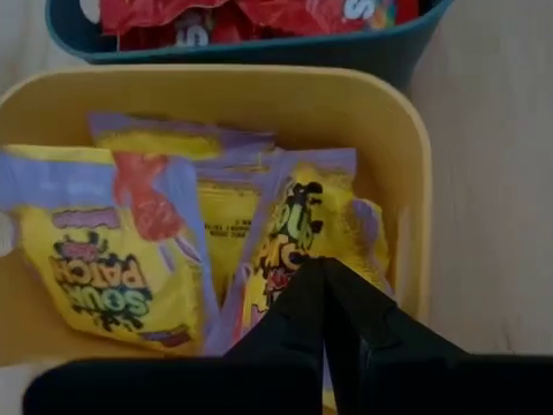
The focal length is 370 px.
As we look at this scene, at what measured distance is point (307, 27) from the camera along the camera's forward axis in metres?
0.132

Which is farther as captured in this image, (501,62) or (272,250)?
(501,62)

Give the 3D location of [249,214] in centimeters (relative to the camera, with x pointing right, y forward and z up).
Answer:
(-1.0, 13.3, -0.3)

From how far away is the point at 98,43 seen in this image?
0.510 ft

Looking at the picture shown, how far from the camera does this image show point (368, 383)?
61mm

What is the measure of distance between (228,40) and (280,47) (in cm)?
3.0

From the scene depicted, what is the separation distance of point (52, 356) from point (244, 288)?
7.2cm

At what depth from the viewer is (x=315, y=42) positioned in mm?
118

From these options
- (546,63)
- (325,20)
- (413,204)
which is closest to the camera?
(413,204)

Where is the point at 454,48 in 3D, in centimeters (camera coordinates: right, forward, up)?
(8.4, 17.4, 7.5)

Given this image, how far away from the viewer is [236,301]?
124mm

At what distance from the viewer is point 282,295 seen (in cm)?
7.9

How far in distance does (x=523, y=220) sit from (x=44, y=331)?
0.621 ft

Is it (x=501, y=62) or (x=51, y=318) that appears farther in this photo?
(x=501, y=62)

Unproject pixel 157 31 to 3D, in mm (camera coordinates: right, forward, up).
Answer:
(-48, 150, 70)

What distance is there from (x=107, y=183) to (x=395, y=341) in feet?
0.312

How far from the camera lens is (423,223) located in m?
0.100

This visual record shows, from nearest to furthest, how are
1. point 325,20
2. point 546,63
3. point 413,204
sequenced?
point 413,204, point 325,20, point 546,63

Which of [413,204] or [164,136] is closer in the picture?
[413,204]

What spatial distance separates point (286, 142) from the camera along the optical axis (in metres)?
0.144

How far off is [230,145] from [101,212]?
0.167ft

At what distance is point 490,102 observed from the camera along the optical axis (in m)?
0.164
